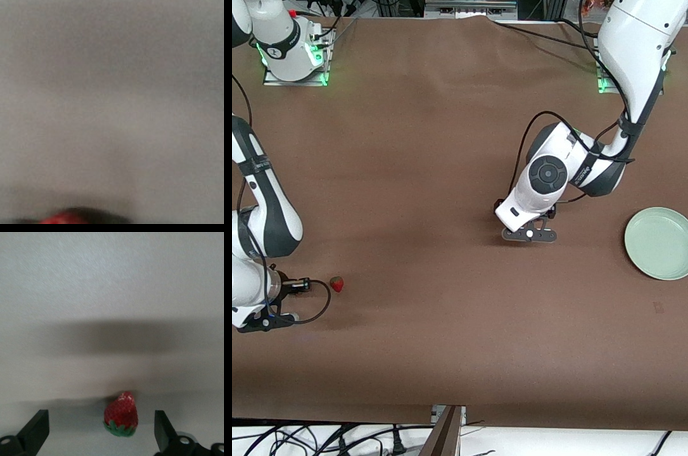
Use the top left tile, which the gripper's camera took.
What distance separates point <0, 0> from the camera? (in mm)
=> 140 mm.
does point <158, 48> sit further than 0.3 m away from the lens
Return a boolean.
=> False
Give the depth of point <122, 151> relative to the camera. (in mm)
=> 156 mm.
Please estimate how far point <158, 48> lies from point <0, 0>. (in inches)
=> 2.1 in.
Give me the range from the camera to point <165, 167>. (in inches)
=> 6.2 in.
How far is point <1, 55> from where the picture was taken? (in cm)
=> 14.5 cm.
